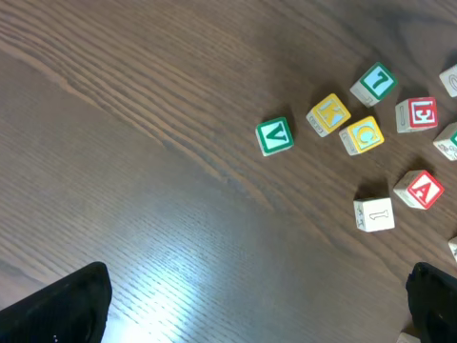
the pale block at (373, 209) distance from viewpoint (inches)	12
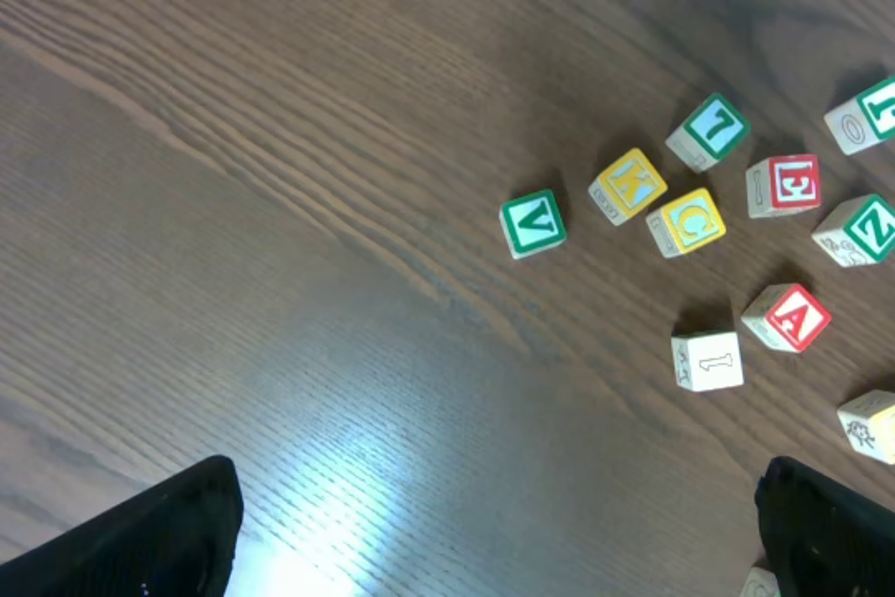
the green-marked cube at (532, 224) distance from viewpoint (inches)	12
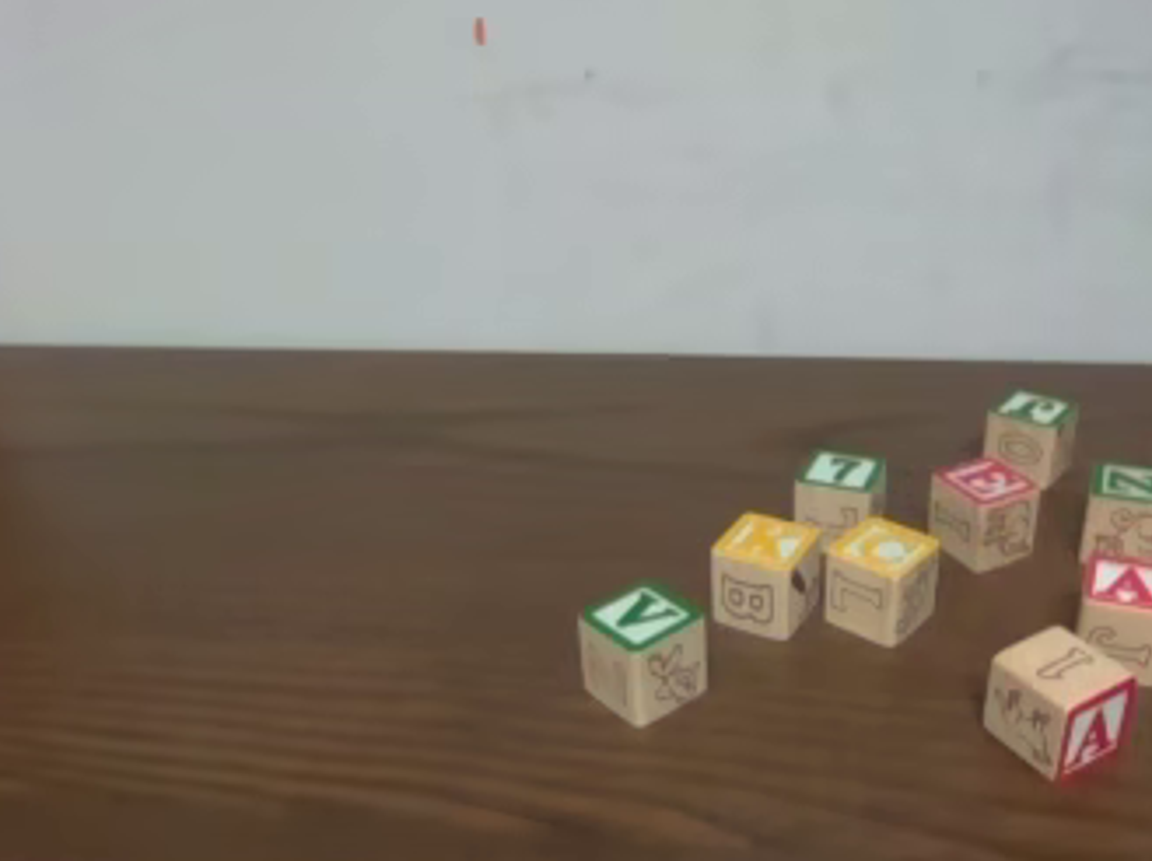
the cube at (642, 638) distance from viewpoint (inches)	14
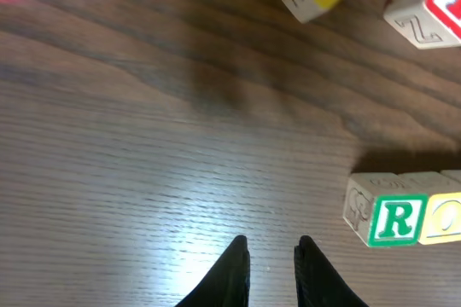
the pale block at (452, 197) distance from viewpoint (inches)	6
